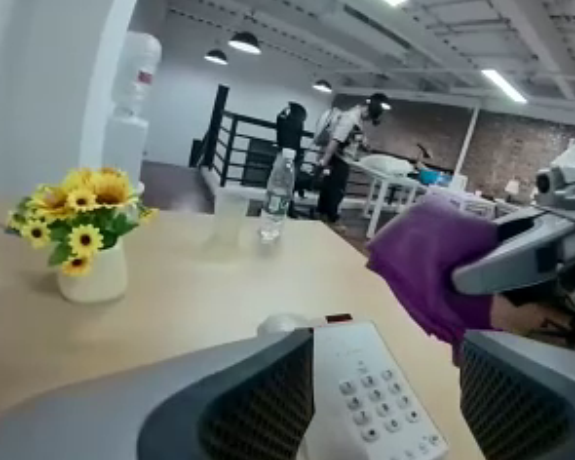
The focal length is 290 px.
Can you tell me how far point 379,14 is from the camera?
3.12 m

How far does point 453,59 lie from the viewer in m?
3.70

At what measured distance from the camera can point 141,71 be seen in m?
1.50

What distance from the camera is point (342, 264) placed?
28.29 inches

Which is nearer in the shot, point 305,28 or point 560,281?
point 560,281

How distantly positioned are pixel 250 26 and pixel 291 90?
1494 mm

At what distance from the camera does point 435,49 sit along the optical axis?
11.707ft

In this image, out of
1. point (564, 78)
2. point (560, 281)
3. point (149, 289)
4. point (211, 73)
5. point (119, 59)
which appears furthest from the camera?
point (211, 73)

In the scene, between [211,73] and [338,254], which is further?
[211,73]

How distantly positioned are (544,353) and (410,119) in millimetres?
6073

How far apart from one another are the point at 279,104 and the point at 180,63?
2.06 m

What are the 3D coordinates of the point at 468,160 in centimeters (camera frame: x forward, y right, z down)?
(449.8, 322.0, -123.4)

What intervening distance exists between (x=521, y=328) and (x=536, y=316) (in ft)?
1.36

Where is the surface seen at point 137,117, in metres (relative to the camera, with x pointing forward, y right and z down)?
(1.648, -0.895, -0.613)

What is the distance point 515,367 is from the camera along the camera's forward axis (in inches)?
2.10

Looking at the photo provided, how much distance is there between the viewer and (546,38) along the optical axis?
1860 mm

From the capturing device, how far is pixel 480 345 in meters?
0.07

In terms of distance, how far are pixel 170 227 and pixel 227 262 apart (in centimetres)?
19.1

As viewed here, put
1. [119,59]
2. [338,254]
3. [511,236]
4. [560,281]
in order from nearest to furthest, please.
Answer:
[560,281]
[511,236]
[338,254]
[119,59]

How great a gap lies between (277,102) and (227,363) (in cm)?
624.5

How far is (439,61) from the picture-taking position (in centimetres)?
373.6

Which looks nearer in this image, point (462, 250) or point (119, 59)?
point (462, 250)

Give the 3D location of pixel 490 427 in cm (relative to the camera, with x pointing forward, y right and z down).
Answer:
(6.3, 5.2, 5.9)
